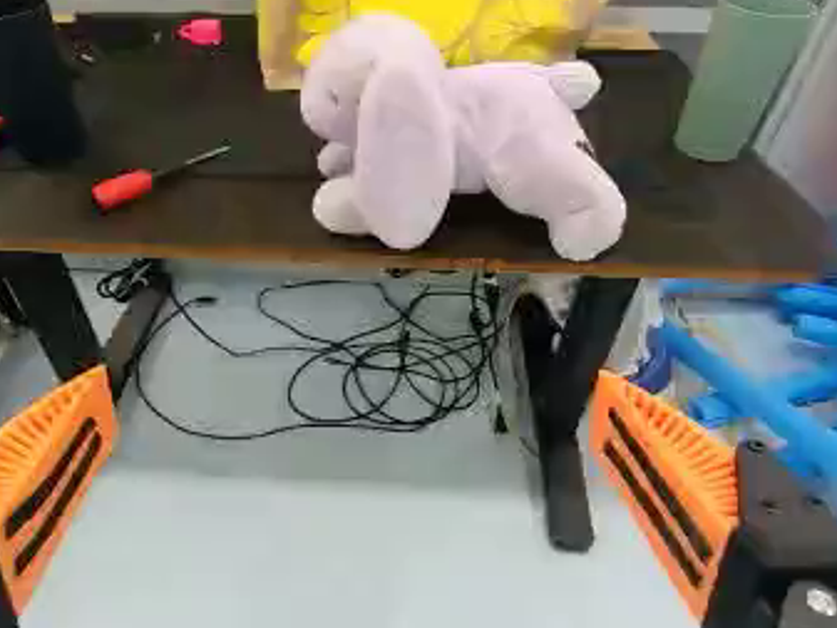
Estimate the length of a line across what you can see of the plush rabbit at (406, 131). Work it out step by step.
Real span ~ 24.7 cm
Edges: (309, 125), (586, 144)
Span in pixels = sqrt((586 - 309)**2 + (144 - 125)**2) = 278 px
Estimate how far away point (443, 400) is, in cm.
115.9
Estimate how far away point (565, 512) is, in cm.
97.0
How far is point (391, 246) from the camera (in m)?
0.53
